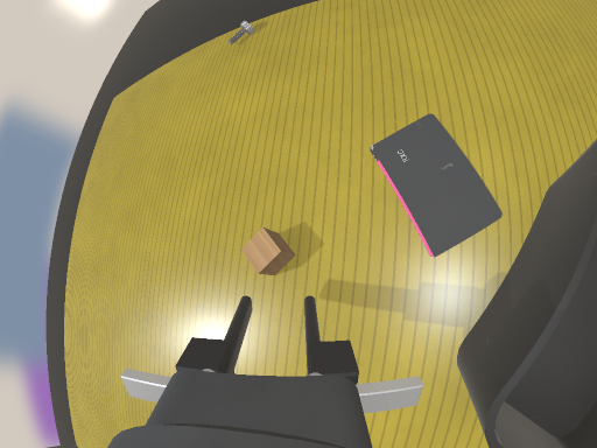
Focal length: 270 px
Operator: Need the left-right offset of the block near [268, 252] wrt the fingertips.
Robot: My estimate is 0.7 cm left.
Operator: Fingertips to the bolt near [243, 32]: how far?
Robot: My estimate: 30.5 cm.
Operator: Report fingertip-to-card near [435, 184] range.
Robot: Distance is 12.1 cm.
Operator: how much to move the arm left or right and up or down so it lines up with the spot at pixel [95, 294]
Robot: Translate 27.7 cm left and 8.2 cm down.
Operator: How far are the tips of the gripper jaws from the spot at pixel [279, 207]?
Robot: Something like 7.6 cm.
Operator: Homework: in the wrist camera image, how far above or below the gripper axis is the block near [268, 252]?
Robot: It's 2.5 cm up.
